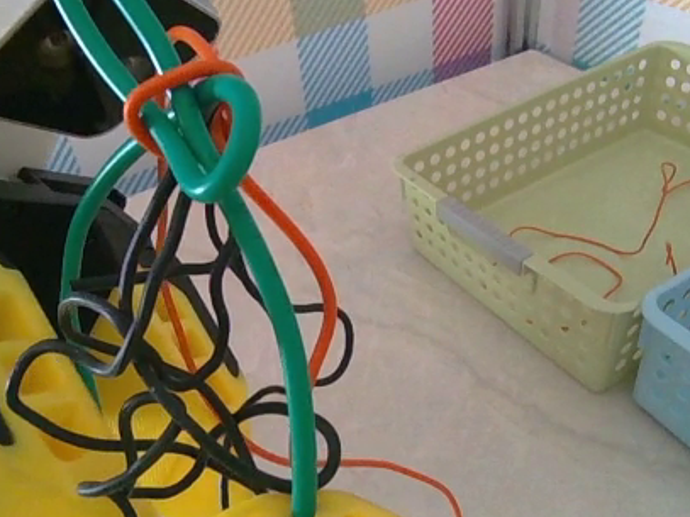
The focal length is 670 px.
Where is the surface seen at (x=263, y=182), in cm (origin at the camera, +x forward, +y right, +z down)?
(65.0, -8.0, -7.4)

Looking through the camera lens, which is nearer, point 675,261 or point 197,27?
point 197,27

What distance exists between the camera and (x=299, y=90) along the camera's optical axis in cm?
76.3

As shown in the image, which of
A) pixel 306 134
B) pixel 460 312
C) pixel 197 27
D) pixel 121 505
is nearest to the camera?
pixel 121 505

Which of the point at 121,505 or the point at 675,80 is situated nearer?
the point at 121,505

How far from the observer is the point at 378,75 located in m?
0.805

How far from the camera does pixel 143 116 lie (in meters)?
0.081

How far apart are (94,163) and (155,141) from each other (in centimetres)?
65.6

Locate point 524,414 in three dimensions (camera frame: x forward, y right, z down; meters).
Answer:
(0.416, 0.110, 0.096)

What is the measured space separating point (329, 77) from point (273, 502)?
729mm

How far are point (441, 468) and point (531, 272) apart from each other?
127 mm

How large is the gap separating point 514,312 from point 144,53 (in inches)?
14.61

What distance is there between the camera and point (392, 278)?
1.713 feet

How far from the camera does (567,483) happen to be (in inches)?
14.85

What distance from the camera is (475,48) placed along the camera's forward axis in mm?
855

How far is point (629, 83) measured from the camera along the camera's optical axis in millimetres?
599

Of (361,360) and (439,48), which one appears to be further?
(439,48)

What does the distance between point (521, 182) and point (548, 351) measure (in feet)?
0.624

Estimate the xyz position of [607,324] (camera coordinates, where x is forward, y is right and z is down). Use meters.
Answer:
(0.373, 0.142, 0.036)

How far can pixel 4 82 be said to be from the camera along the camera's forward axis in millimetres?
121

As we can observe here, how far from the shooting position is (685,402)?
36.4 centimetres

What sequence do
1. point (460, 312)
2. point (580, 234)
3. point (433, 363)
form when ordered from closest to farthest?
point (433, 363) < point (460, 312) < point (580, 234)

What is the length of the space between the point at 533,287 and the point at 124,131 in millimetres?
460
